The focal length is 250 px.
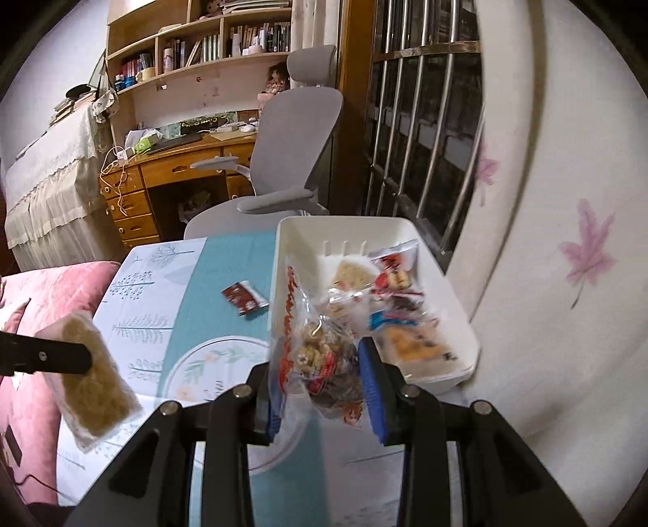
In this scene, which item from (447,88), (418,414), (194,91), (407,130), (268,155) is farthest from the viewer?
(194,91)

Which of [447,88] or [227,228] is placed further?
[227,228]

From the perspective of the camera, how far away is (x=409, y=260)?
0.403 metres

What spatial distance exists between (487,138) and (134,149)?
1.666 m

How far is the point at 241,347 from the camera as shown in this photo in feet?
1.095

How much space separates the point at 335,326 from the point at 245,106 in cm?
169.9

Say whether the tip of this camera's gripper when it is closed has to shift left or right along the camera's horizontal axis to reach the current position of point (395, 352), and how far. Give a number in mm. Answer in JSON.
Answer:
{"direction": "right", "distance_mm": 82}

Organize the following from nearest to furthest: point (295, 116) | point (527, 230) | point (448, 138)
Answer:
point (527, 230)
point (448, 138)
point (295, 116)

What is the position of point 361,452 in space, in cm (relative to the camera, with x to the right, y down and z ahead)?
(4.2, 20.2, 23.5)

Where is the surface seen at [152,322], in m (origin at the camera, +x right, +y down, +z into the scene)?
(-0.297, 0.075, 0.348)

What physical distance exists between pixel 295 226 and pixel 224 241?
0.185 m

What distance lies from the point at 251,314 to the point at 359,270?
0.194 m

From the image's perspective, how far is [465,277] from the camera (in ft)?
0.913

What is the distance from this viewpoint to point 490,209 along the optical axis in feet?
0.643

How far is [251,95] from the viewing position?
4.017 feet

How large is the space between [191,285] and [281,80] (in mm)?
1383

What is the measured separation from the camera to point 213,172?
3.513 ft

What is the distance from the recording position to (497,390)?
0.713 feet

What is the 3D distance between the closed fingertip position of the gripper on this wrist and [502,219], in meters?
0.202

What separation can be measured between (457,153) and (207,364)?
53.4 cm

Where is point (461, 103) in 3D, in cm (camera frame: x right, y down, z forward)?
(23.4, -30.0, 29.9)

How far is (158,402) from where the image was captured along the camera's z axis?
25.3cm

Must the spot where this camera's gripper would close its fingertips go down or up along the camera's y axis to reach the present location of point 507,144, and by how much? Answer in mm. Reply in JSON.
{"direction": "up", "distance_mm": 150}

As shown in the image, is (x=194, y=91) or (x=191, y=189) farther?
(x=191, y=189)

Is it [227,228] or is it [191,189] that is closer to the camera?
[227,228]

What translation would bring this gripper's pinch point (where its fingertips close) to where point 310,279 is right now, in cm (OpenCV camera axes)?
(-2.7, -3.4, 30.6)

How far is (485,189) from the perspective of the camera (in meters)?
0.192
